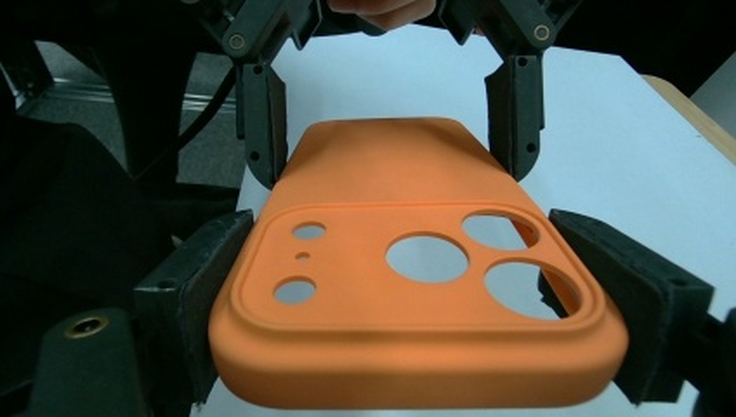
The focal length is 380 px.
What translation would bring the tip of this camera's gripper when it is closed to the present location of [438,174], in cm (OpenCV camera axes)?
(1.2, -1.9, 0.0)

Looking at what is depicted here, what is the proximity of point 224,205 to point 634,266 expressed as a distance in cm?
38.3

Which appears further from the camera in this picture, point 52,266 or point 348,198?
point 52,266

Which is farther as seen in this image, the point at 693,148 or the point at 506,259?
the point at 693,148

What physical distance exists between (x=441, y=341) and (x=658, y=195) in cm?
38.4

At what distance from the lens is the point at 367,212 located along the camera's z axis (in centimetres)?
9.1

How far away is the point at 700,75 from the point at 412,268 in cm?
159.8

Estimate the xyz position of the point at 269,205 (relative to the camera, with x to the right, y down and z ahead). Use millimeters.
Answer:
(-24, -1, 95)

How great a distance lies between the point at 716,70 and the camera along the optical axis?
49.42 inches

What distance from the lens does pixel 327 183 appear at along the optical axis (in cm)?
10.6

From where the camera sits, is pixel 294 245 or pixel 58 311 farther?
pixel 58 311

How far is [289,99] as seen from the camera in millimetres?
346

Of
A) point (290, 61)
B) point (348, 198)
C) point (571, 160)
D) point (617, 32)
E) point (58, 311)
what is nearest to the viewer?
point (348, 198)

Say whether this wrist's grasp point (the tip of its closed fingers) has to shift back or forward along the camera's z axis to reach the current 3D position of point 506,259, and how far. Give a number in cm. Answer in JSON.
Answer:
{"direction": "back", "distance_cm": 3.6}

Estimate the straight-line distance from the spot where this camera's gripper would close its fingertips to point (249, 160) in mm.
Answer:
54

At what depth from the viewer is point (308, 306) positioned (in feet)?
0.21

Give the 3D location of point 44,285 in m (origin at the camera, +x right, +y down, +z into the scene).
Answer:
(-0.175, 0.042, 0.203)

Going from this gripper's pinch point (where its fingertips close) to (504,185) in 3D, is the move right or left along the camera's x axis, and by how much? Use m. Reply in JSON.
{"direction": "right", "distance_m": 0.029}

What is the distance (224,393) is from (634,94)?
1.866ft

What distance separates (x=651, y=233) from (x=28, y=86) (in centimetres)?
169.2

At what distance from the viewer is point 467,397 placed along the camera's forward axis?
61 millimetres

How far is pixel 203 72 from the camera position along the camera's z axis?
1.57 meters

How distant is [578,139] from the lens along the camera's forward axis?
1.266ft

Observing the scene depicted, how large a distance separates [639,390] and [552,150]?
1.119ft

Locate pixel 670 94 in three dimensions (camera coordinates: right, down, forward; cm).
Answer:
(44.4, -16.7, 54.4)

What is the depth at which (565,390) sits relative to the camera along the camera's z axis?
6.0 centimetres

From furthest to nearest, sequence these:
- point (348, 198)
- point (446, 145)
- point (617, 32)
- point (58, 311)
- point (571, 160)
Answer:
point (617, 32)
point (571, 160)
point (58, 311)
point (446, 145)
point (348, 198)
